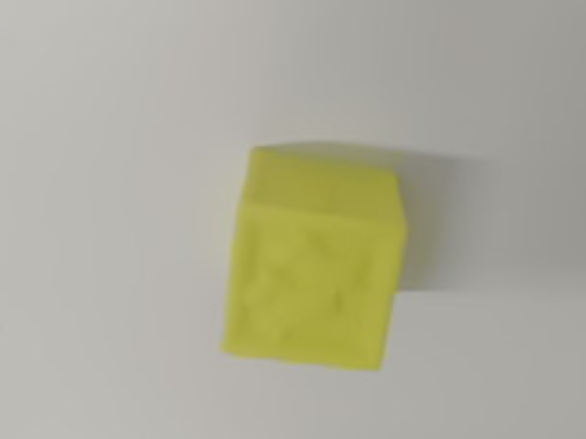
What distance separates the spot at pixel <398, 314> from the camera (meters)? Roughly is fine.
Its depth is about 0.38 m.
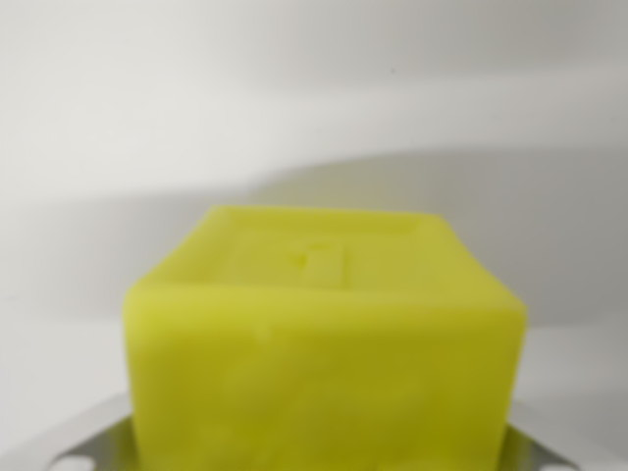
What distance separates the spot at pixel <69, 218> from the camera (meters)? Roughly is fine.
Its depth is about 0.15 m.
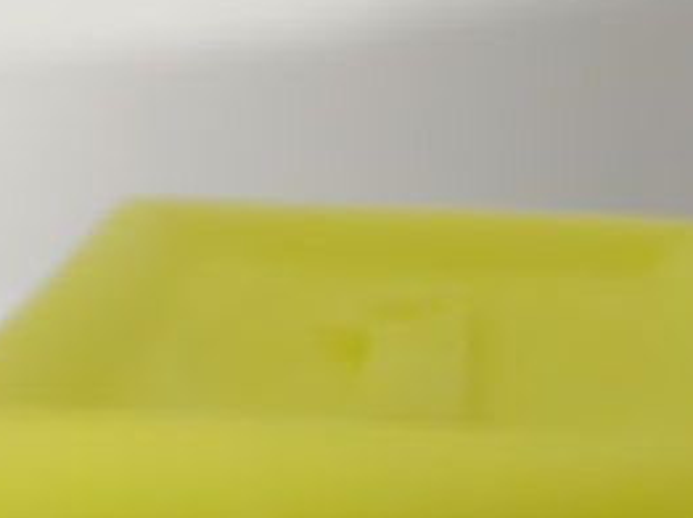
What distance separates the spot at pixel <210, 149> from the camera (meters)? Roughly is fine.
Its depth is about 0.22 m.
